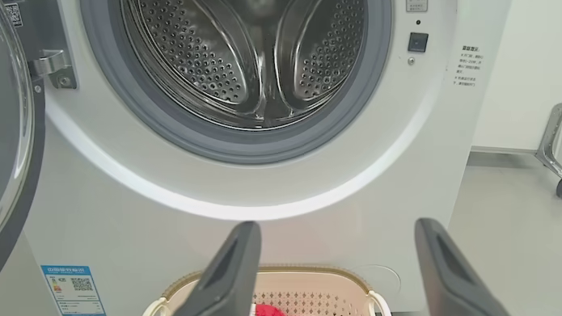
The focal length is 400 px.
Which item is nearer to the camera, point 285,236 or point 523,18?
point 285,236

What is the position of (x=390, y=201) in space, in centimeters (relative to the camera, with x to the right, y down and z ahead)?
(15.9, 6.3, 55.4)

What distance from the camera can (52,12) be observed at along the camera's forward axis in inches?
17.91

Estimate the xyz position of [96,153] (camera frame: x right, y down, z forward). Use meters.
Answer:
(-0.228, -0.005, 0.524)

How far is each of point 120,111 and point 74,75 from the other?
2.37 inches

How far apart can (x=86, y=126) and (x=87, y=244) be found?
169 millimetres

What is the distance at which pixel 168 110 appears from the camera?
20.24 inches

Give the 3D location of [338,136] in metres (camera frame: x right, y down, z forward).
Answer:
(0.077, -0.028, 0.524)

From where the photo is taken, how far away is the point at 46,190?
547 millimetres

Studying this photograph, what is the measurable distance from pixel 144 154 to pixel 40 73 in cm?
14.2

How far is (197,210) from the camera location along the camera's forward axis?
0.560 m

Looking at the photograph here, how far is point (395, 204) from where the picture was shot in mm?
557

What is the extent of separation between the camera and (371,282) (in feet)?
2.087

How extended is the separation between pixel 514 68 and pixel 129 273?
44.53 inches

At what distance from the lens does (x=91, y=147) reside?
1.710ft

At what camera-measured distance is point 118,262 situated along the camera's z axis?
57.9cm

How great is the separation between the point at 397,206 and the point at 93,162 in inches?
16.13

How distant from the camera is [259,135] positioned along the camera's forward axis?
534 millimetres

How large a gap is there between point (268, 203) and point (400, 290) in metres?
0.287

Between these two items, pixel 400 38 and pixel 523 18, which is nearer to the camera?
pixel 400 38
